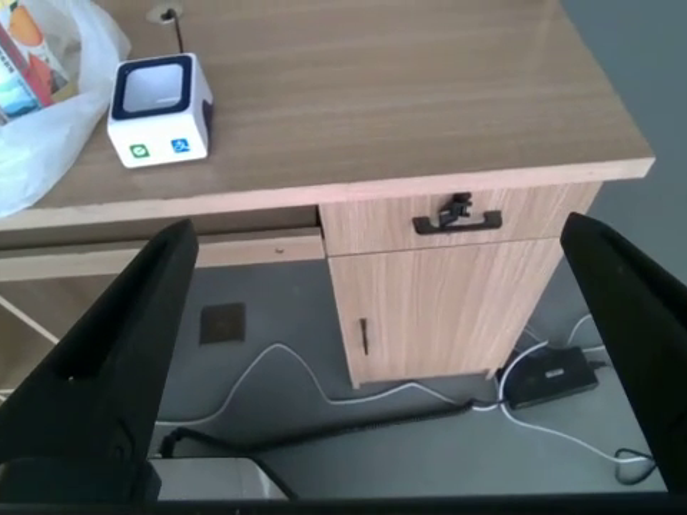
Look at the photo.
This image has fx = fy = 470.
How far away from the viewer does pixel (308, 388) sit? roughly 1109 millimeters
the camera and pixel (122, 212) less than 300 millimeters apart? nope
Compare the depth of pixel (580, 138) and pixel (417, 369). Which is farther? pixel (417, 369)
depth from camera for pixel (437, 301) roughly 739 millimeters
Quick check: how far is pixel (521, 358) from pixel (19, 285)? roughly 1038 millimeters
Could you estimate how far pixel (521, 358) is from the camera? roughly 1128 millimeters
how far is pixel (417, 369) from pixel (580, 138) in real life roughly 609 millimeters
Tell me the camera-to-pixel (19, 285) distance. roughly 731 millimeters
